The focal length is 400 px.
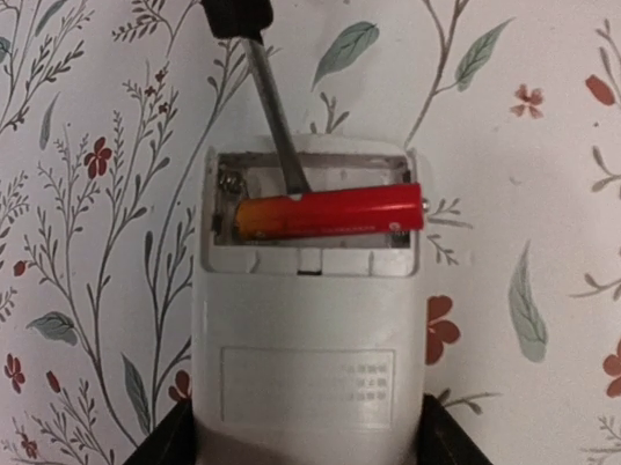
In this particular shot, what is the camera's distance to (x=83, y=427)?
123mm

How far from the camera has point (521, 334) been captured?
9.3 centimetres

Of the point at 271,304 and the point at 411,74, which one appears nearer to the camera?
the point at 271,304

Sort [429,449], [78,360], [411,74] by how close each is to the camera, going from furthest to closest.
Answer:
[78,360]
[411,74]
[429,449]

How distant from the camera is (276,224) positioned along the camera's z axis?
8.8 cm

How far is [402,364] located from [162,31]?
5.26 inches

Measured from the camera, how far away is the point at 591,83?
91 millimetres

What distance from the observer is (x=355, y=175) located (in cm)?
9.7

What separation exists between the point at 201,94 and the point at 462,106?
0.080 m

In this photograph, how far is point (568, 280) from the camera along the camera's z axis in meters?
0.090

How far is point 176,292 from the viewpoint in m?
0.116

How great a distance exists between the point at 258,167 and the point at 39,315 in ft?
0.373

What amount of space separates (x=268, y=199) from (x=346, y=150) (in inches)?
0.88

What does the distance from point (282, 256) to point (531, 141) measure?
0.241 feet

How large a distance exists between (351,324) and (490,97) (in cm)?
7.2

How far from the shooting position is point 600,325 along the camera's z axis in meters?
0.087

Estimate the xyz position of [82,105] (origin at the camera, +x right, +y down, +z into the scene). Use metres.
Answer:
(-0.089, -0.049, 0.132)

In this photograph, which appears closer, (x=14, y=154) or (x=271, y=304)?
(x=271, y=304)

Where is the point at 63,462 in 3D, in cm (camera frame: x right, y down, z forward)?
(-10.3, 9.9, 12.5)

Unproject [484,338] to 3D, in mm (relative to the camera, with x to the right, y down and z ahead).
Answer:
(46, 28, 95)

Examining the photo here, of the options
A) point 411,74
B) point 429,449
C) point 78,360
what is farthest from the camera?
point 78,360

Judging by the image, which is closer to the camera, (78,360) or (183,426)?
(183,426)

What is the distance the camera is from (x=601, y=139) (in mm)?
90
